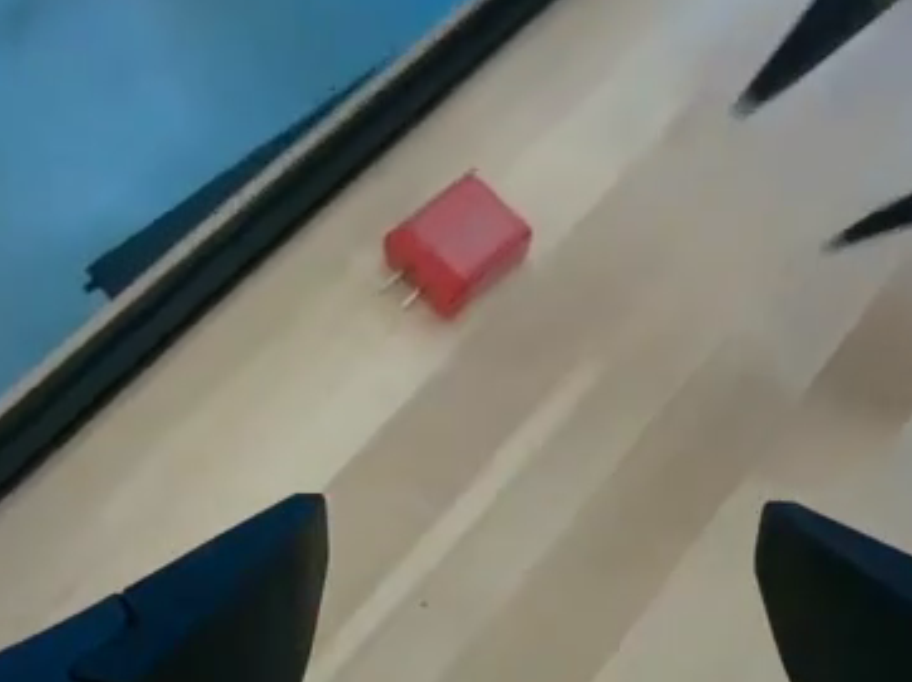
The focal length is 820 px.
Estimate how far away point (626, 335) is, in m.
0.400
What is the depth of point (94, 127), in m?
1.376
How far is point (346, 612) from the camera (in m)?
0.346
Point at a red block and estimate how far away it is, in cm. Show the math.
Pixel: (452, 247)
Opposite edges: (410, 283), (505, 204)
Size in pixels = √((505 − 410)² + (283 − 204)²) = 124 px
True size ≈ 5.9 cm
Distance = focal length × true size / size in pixels = 820 × 5.9 / 124 = 39.0 cm
